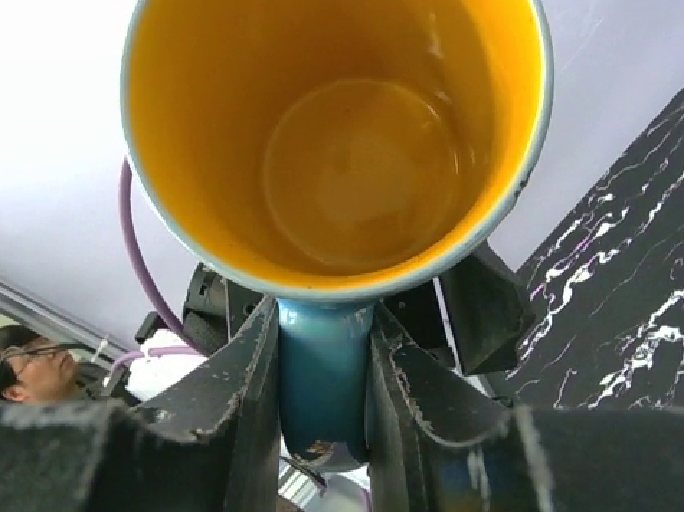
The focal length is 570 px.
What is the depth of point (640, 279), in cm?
55.6
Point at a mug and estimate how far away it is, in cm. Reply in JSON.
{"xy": [336, 78], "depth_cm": 14.2}
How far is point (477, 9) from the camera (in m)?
0.105
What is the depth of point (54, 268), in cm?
72.3
